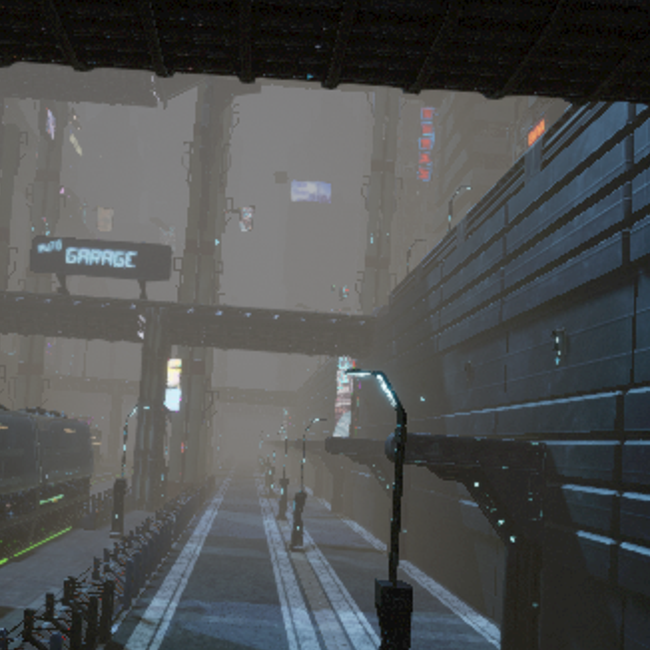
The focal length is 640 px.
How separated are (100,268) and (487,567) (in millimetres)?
25527

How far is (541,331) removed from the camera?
1696 centimetres

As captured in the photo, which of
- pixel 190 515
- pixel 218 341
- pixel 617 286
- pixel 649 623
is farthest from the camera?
pixel 218 341

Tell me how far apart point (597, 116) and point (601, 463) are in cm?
819

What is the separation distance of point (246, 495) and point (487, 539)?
35.8 meters

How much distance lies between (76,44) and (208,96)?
36014 millimetres

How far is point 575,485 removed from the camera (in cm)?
1407

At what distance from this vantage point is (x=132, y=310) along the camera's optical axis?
36440 mm

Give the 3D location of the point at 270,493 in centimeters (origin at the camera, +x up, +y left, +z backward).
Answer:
(-1456, 480, -5300)

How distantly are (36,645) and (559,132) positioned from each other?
17.0m

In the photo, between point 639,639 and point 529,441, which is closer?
point 639,639

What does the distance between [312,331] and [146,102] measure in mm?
21568

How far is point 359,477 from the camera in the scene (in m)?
38.3

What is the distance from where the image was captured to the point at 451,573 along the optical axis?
21262 mm

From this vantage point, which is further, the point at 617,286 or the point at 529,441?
the point at 529,441

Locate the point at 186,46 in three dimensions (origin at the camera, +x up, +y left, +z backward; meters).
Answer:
(4.01, 2.10, -9.79)

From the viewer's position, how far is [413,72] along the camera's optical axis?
10.6 metres

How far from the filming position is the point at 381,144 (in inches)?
2473

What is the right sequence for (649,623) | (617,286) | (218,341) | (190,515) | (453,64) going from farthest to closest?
(218,341) > (190,515) > (617,286) > (649,623) > (453,64)

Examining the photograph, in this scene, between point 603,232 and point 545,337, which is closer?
point 603,232

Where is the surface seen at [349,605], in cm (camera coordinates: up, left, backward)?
(-809, -69, -1768)

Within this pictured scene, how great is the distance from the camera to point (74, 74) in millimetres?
44154

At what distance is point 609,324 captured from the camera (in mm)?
13946
